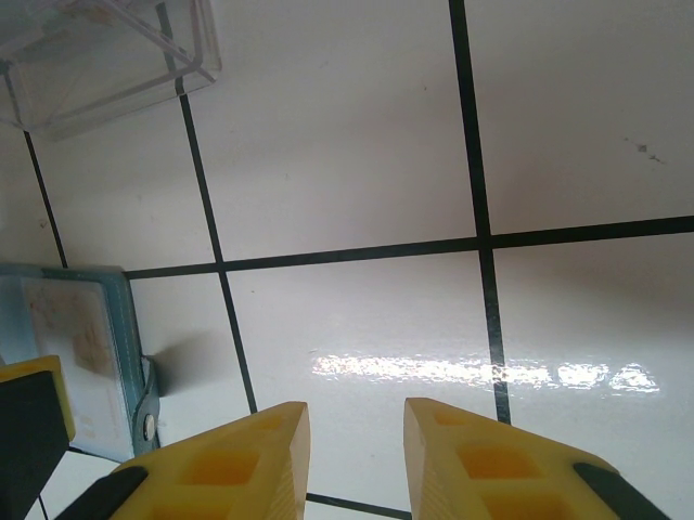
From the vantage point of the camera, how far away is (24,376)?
6.25 inches

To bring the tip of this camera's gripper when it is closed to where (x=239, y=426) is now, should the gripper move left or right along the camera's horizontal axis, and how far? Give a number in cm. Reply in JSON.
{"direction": "left", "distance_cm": 2.1}

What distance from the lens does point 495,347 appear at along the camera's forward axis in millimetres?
129

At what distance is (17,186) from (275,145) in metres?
0.156

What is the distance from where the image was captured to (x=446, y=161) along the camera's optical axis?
12.3 cm

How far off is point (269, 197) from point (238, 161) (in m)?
0.018

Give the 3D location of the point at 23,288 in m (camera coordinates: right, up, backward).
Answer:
(-0.169, -0.013, -0.221)

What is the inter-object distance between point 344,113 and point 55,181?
5.93 inches

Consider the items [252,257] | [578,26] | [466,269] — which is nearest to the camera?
[578,26]

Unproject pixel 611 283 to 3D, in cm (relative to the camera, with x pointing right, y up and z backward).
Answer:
(7.0, -0.5, -11.2)

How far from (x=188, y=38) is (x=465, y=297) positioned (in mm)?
128

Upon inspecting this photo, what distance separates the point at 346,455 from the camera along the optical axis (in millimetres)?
164

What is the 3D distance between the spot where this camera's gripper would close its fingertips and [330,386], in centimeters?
6.7

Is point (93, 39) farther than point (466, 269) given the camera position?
Yes

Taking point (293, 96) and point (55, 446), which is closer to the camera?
point (293, 96)

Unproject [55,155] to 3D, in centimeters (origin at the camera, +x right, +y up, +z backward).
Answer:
(-13.3, 5.0, -19.4)

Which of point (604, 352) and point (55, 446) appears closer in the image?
point (604, 352)

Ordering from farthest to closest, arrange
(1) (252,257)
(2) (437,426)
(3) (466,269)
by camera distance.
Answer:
(1) (252,257) > (3) (466,269) > (2) (437,426)

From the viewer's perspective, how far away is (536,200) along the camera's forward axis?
115mm

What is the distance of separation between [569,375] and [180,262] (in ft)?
0.482

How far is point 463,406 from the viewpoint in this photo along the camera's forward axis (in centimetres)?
13.8

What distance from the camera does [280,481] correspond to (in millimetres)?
63

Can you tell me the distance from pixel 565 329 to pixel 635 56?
0.070 metres

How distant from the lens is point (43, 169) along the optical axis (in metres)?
0.200

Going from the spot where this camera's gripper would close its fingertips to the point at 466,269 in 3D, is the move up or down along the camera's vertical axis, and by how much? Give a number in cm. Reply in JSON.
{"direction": "up", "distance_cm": 3.3}

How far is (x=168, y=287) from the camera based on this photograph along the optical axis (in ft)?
0.599

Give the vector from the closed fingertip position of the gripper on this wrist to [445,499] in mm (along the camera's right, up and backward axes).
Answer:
(11, 4, 38)
